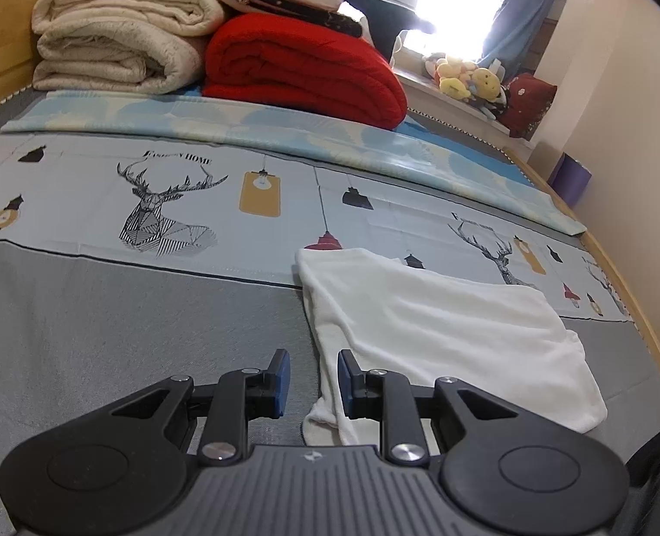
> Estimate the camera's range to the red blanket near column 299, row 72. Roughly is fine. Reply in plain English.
The image puts the red blanket near column 299, row 72 at a depth of 71 cm.
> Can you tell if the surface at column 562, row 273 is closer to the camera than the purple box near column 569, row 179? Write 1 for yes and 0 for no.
1
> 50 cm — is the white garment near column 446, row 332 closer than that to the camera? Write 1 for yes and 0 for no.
1
